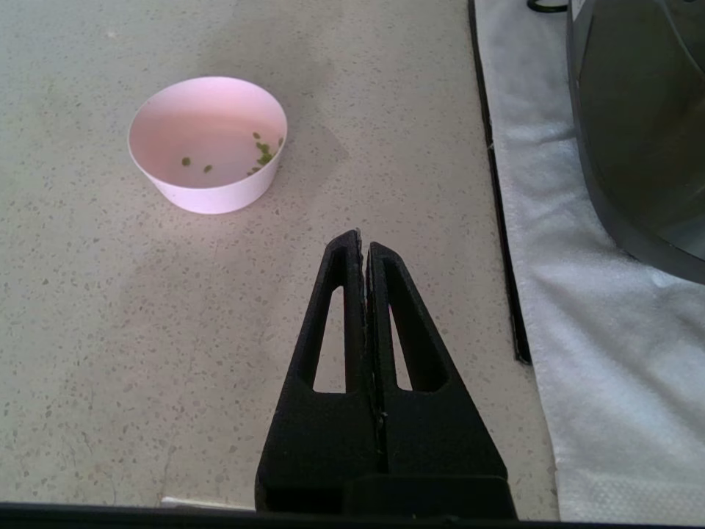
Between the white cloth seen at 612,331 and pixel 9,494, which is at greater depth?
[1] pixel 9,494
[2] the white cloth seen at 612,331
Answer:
2
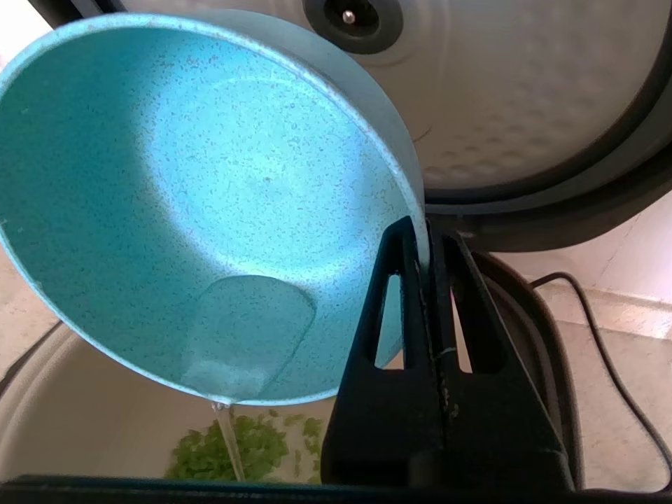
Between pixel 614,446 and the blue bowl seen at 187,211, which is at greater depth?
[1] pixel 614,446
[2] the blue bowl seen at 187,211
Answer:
1
